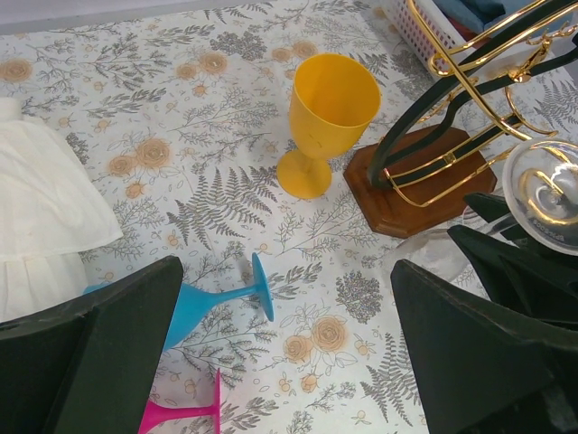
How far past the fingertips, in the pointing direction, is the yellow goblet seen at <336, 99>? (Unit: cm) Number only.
25.5

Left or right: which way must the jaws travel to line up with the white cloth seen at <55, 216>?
left

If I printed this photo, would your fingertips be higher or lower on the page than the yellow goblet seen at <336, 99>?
lower

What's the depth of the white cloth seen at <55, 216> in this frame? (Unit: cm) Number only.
38.0

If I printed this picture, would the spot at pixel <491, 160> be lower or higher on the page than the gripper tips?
higher

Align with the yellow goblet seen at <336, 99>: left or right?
right

